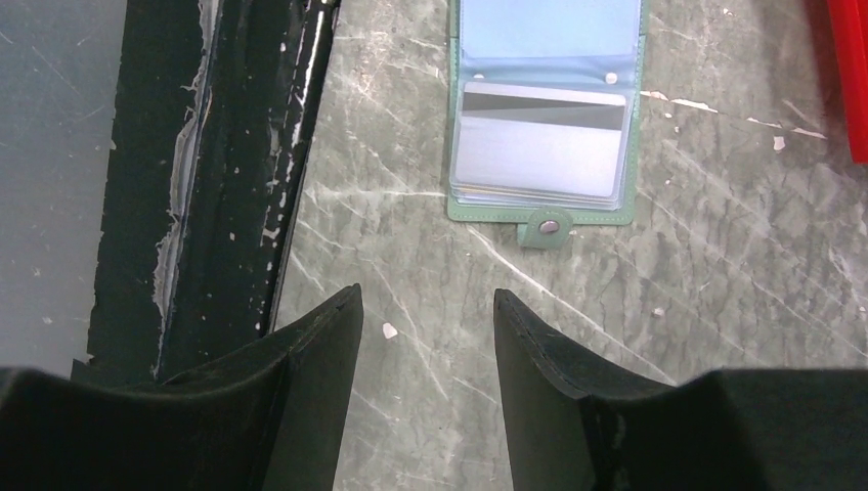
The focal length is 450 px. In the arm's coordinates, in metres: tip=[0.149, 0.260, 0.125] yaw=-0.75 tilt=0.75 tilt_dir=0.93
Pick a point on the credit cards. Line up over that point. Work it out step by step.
Credit cards: pixel (540, 153)
Where the gripper would land: (453, 251)
Gap right in the picture ~ 0.049 m
Gap up in the picture ~ 0.056 m
Picture right, in the arm's axes = (cos(yaw), sin(yaw)) = (cos(-0.75), sin(-0.75)) = (0.732, -0.682)
Picture up, in the arm's axes = (-sin(yaw), cos(yaw)) = (0.682, 0.732)
Move = gap right * picture right + gap up * picture up = 0.049 * (0.732, -0.682) + 0.056 * (0.682, 0.732) = (0.074, 0.008) m
New position = tip + move = (0.149, 0.260) + (0.074, 0.008) = (0.223, 0.268) m
Distance to move = sqrt(0.074**2 + 0.008**2) = 0.074 m
Already lined up (within 0.02 m)? 0.074 >= 0.02, so no
